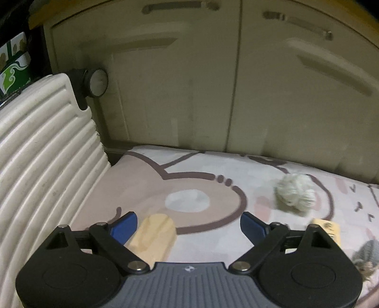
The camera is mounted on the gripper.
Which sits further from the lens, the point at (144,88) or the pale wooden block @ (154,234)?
point at (144,88)
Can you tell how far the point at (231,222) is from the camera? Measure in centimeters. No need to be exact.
23
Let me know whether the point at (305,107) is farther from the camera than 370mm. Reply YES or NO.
NO.
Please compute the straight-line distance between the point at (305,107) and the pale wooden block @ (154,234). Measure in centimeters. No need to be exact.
29
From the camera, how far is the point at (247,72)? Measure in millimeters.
215
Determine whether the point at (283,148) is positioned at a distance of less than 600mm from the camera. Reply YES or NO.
YES.
